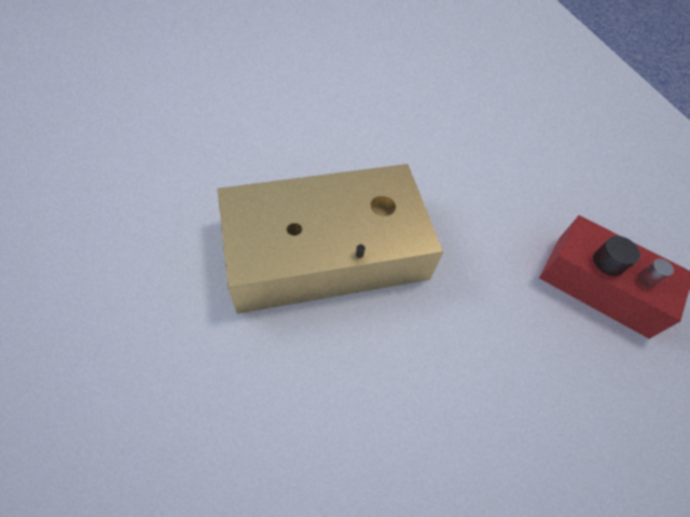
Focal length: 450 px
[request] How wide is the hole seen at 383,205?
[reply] ~1.8 cm
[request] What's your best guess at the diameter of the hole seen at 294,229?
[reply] ~1.0 cm
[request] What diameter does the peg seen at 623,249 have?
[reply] ~2.2 cm
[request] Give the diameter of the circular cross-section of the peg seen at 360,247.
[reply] ~0.6 cm
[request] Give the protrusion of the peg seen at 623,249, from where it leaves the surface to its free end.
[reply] ~1.6 cm
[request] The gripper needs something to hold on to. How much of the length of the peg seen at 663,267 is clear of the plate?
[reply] ~1.6 cm
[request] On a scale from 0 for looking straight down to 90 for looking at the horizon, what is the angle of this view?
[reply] ~31°
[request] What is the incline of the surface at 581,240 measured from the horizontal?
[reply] ~0°
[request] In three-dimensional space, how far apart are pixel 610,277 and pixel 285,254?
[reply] ~21.3 cm
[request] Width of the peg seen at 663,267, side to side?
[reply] ~1.2 cm
